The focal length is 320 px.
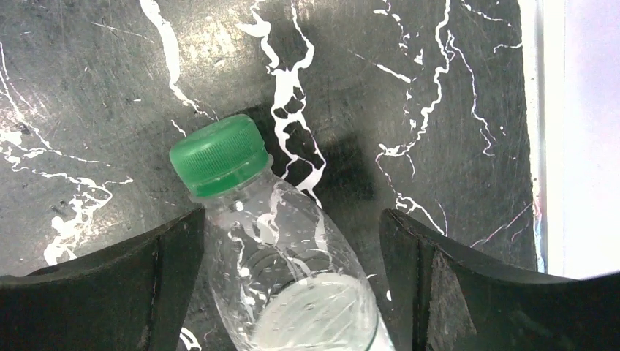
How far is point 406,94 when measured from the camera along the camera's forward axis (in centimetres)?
14.5

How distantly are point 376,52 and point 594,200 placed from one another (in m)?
0.151

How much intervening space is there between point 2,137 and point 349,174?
154mm

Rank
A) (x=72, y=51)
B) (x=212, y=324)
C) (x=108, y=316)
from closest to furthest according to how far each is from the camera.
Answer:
(x=108, y=316) → (x=72, y=51) → (x=212, y=324)

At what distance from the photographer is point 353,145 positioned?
151mm

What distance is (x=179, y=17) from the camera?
125 mm

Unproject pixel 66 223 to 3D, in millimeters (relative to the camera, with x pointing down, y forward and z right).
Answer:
(22, 153, -119)

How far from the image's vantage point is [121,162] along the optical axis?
0.144 metres

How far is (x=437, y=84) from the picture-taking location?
144mm

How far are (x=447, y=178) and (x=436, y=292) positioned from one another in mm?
90

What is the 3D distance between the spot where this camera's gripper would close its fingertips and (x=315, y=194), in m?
0.017

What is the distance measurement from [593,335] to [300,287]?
88 mm

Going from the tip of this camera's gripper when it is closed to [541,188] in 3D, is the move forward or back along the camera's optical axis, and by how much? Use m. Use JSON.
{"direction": "forward", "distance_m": 0.021}

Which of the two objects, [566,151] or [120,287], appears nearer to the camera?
[120,287]

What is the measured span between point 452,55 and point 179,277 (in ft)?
0.477

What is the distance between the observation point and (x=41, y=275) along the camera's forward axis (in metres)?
0.070

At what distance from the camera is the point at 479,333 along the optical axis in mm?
66

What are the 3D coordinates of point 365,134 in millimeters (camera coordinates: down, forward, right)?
(-21, 150, 26)

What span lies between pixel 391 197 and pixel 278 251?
0.232 feet

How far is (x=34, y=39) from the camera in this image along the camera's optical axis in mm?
123

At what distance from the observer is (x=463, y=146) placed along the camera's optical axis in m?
0.157

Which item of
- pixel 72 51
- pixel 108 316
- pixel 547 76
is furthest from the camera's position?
pixel 547 76

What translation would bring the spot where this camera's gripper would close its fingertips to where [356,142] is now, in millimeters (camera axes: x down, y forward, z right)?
(-34, 2, 30)

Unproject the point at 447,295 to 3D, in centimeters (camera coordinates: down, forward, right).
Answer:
(3.0, 8.1, 3.5)

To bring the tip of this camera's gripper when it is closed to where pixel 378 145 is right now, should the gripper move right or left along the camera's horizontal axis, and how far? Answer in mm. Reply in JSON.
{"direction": "right", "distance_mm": 41}

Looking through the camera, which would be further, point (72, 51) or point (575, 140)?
point (575, 140)
